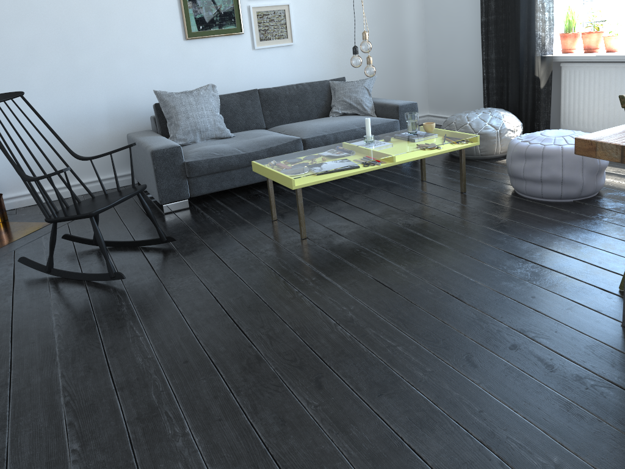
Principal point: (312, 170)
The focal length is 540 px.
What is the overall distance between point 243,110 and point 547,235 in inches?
112

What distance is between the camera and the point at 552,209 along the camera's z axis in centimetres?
325

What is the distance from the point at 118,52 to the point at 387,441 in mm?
4024

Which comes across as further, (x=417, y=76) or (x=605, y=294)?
(x=417, y=76)

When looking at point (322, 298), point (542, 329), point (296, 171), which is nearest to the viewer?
point (542, 329)

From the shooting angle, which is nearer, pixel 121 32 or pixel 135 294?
pixel 135 294

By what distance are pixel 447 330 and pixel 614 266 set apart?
3.13ft

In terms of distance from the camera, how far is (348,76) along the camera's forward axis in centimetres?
575

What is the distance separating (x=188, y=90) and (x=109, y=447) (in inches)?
130

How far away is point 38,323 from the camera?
248 cm

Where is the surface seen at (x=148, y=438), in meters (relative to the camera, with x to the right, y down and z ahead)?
(-0.51, 0.83, 1.67)

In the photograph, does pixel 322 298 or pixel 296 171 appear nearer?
pixel 322 298

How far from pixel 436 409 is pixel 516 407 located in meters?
0.24

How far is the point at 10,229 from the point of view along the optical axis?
3.91 meters

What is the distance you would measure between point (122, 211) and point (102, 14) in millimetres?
1708

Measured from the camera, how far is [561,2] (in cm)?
487

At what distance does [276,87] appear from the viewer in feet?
16.4

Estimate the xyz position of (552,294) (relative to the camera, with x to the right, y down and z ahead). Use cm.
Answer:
(102, 53, 228)

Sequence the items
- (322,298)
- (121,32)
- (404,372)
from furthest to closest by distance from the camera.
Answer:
(121,32), (322,298), (404,372)

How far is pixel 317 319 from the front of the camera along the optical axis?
2.27 m

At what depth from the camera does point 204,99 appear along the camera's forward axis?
14.6ft

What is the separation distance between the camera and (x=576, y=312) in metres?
2.13

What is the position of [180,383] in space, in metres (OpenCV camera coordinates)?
(-0.47, 0.76, 1.93)
